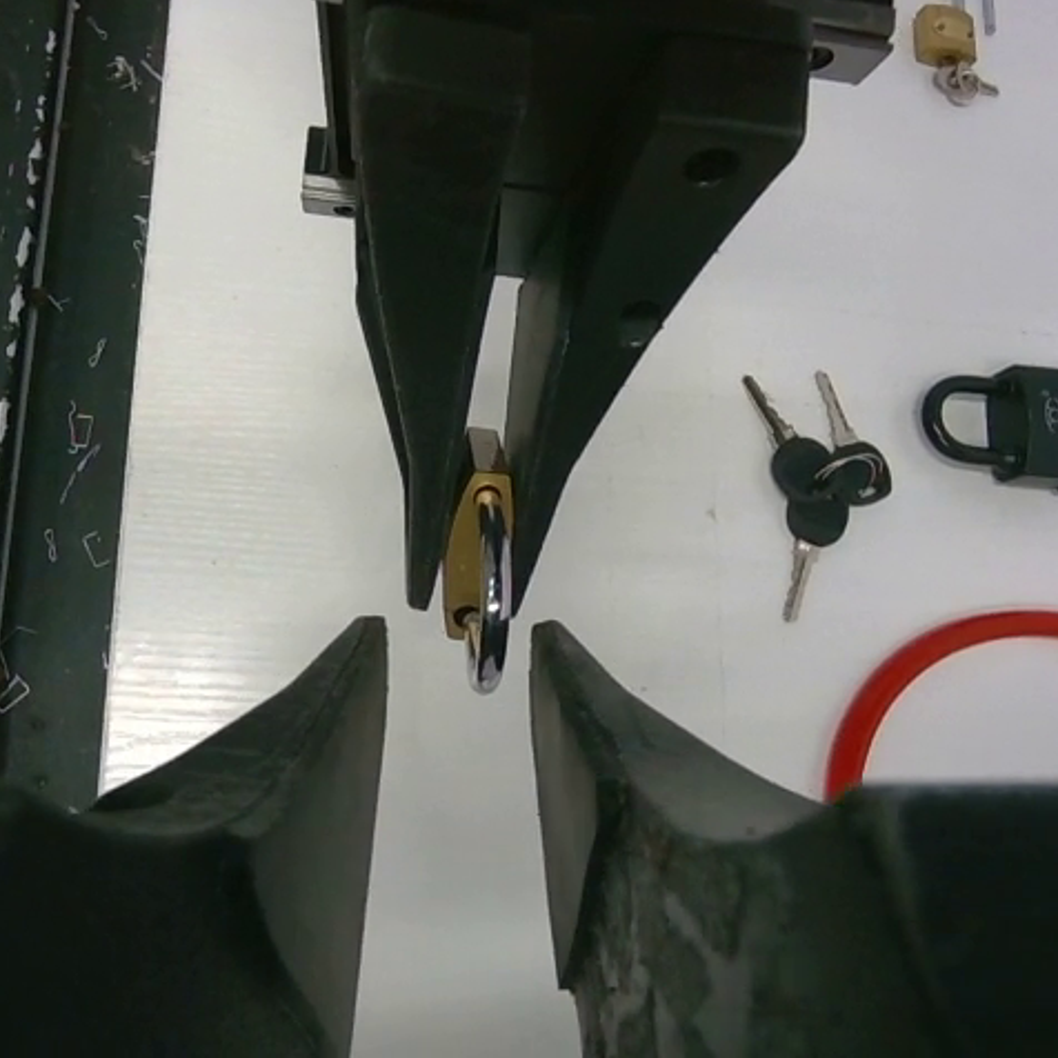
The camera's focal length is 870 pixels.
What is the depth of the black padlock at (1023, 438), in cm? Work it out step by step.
Real size ≈ 5.3 cm
Endpoints: (1022, 484), (1026, 368)
Apparent size = √((1026 - 1022)² + (484 - 368)²) = 116 px
Depth = focal length × real size / apparent size = 870 × 5.3 / 116 = 39.8 cm
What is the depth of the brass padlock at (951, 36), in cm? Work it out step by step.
Real size ≈ 3.0 cm
Endpoints: (914, 36), (974, 36)
Apparent size = 974 - 914 = 60 px
Depth = focal length × real size / apparent size = 870 × 3.0 / 60 = 43.5 cm
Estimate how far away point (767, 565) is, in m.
0.369
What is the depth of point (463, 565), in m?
0.171
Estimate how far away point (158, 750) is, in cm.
31.0
